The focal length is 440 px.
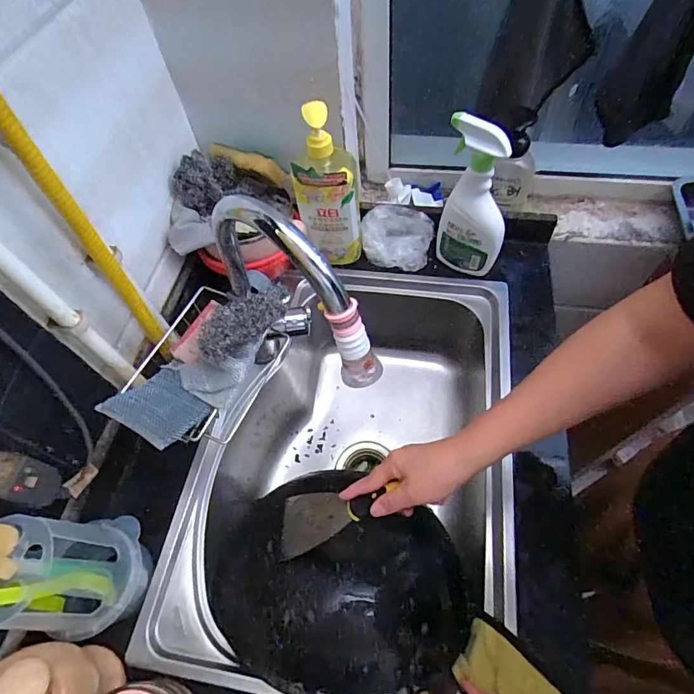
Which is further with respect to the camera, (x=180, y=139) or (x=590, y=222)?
(x=590, y=222)

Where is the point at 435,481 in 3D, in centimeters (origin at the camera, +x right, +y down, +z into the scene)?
(8.4, 12.7, 41.6)

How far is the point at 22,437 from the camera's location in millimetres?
451

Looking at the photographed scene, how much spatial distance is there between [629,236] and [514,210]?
215 millimetres

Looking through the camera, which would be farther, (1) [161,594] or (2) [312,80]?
(2) [312,80]

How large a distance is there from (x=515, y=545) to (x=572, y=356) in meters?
0.260

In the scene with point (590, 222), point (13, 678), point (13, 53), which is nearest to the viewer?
point (13, 678)

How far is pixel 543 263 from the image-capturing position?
2.563 ft

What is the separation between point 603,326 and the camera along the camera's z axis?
1.273 feet

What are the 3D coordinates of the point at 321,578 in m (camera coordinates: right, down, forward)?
(-0.028, 0.250, 0.480)

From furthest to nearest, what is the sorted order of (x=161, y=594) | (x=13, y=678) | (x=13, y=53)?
(x=161, y=594) → (x=13, y=53) → (x=13, y=678)

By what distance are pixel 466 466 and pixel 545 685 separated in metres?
0.247

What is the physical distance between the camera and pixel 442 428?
805 millimetres

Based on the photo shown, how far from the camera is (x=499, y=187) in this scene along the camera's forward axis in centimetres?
70.5

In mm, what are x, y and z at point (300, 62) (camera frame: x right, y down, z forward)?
(-62, -386, 582)

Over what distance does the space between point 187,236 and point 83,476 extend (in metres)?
0.344

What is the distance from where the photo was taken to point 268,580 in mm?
481

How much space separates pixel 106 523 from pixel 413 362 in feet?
1.761

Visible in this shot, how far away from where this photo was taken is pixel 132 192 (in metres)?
0.591

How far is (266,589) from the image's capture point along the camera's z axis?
18.82 inches

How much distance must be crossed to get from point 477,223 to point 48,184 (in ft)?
1.744

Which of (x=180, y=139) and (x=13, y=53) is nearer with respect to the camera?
(x=13, y=53)

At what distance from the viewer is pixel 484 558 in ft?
1.736
